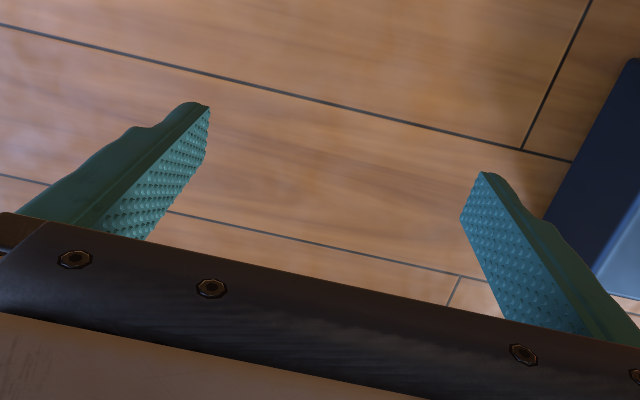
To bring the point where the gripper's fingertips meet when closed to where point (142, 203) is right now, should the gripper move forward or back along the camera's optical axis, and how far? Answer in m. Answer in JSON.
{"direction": "back", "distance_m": 0.064}

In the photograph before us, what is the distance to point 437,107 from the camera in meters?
0.322

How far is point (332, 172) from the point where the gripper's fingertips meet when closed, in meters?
0.164

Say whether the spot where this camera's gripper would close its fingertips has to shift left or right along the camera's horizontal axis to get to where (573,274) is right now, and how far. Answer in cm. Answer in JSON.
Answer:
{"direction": "right", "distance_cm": 6.0}

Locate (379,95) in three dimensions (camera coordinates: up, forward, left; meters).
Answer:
(0.075, 0.320, -0.043)

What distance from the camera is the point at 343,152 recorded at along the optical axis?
34.1 centimetres

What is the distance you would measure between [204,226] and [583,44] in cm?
31.1

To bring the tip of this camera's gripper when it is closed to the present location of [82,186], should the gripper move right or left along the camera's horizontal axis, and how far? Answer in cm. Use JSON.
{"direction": "left", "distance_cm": 6.4}

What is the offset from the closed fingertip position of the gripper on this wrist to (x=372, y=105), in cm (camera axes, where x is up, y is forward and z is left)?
(5.4, 13.9, -3.0)

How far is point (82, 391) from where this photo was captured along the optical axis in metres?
0.049

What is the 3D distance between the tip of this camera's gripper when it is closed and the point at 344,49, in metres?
0.151

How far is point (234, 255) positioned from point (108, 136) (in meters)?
0.139

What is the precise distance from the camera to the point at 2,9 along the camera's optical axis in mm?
305

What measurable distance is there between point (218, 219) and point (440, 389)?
328 mm

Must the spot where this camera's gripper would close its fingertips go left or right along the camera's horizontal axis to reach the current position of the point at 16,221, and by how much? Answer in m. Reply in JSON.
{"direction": "left", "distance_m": 0.067}

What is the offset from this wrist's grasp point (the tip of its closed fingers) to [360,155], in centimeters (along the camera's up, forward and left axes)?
(2.0, 15.7, -2.2)

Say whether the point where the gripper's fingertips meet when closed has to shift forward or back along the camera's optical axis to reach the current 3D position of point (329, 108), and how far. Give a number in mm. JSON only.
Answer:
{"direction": "forward", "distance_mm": 141}

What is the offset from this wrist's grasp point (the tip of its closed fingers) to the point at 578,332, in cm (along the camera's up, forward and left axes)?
(-4.5, -8.1, -5.1)

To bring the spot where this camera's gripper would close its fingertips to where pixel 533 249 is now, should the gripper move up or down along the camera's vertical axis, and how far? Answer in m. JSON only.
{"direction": "down", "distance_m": 0.029}

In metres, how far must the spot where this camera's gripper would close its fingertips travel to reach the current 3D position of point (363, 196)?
0.175
